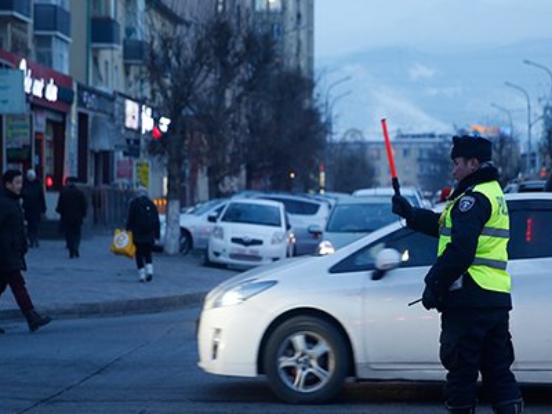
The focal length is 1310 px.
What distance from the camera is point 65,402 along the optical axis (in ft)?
31.3

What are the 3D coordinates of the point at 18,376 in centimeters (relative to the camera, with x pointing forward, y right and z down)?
(1096, -215, 141)

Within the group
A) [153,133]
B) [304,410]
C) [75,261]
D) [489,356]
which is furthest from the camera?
[153,133]

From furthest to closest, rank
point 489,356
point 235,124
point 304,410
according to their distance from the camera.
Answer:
point 235,124 > point 304,410 > point 489,356

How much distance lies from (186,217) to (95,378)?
22.5 m

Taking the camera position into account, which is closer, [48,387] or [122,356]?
[48,387]

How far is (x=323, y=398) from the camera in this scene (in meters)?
9.33

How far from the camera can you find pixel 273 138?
51.8 m

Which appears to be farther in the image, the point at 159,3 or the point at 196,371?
the point at 159,3

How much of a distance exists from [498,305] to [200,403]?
10.1 feet

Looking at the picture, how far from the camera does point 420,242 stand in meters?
9.44

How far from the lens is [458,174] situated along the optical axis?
23.5 feet

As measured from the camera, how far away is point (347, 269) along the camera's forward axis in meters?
9.42

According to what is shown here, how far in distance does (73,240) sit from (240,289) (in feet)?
61.4

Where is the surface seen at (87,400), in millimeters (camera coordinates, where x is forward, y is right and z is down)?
(9584, -1374, 1415)

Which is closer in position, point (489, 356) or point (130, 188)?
point (489, 356)

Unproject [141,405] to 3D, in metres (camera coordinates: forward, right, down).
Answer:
(9.37, -0.96, 1.41)

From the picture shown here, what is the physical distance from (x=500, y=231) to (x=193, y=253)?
25466 millimetres

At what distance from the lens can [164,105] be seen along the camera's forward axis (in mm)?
34203

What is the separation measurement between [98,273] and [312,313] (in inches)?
575

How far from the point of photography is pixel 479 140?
7222 millimetres

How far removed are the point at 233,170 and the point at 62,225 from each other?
57.8ft

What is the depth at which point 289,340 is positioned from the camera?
937cm
